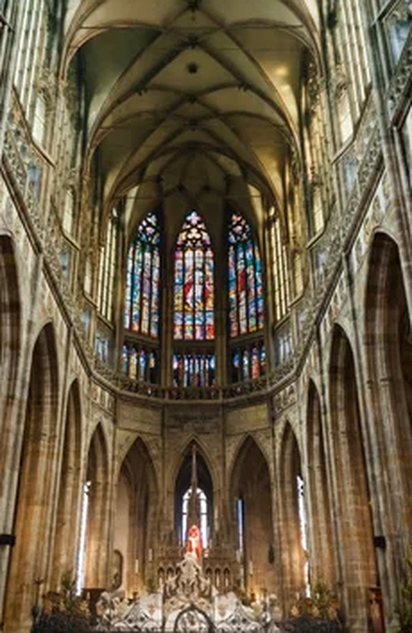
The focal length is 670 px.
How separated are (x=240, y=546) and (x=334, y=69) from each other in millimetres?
22299

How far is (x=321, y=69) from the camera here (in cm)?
2229

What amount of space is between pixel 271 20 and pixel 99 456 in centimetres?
1886

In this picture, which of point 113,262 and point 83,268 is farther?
point 113,262

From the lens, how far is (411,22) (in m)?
14.1

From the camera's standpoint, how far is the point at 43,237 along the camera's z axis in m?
18.7

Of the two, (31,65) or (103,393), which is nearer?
(31,65)

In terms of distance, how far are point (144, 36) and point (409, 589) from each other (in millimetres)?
21921

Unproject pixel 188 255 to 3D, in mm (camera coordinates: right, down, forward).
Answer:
(-934, -3261, 36106)

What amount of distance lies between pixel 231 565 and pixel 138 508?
25.9 ft

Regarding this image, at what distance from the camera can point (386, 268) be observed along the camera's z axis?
1636cm

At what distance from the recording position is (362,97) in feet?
59.8

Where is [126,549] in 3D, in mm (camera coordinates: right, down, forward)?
(-3974, 11580, 33075)

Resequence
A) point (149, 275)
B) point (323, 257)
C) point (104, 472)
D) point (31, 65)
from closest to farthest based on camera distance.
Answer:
point (31, 65)
point (323, 257)
point (104, 472)
point (149, 275)

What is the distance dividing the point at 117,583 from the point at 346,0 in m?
25.1

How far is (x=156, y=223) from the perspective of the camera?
3625cm

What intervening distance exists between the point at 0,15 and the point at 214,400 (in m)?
21.1

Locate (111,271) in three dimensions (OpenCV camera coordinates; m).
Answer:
(-4.64, -2.19, 32.91)

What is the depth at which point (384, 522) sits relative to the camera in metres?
14.7

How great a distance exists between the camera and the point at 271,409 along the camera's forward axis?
3044cm

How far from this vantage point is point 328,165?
2181 centimetres

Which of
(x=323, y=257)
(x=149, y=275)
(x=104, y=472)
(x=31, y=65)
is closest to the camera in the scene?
(x=31, y=65)

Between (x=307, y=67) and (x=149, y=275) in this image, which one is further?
(x=149, y=275)
